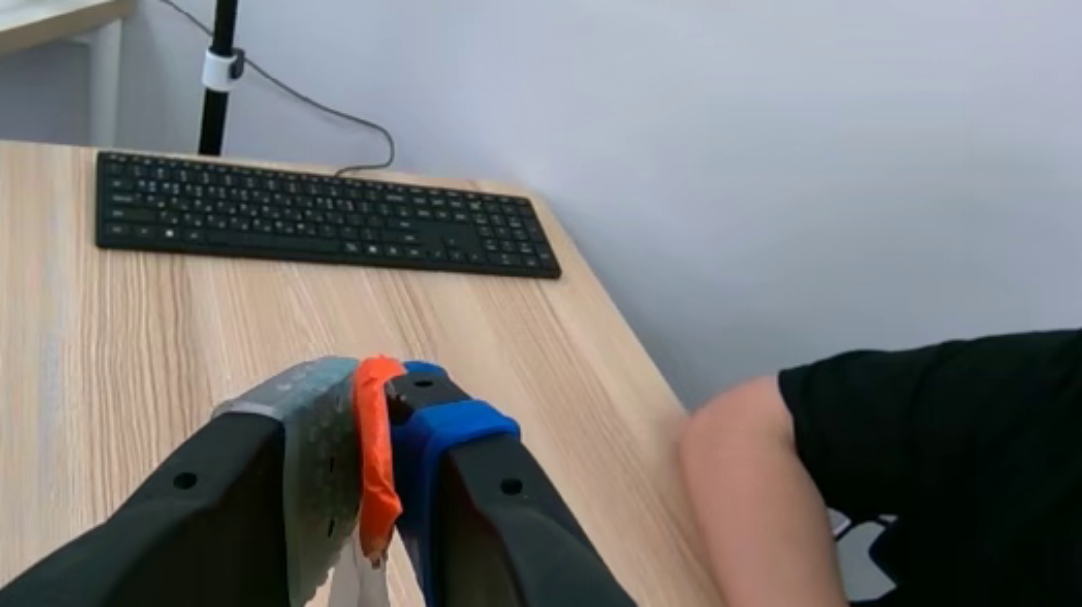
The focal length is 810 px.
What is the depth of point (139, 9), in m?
0.939
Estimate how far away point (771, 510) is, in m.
0.546
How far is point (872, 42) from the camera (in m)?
0.666
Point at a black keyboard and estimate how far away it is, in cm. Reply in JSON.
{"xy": [160, 205], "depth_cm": 66.3}
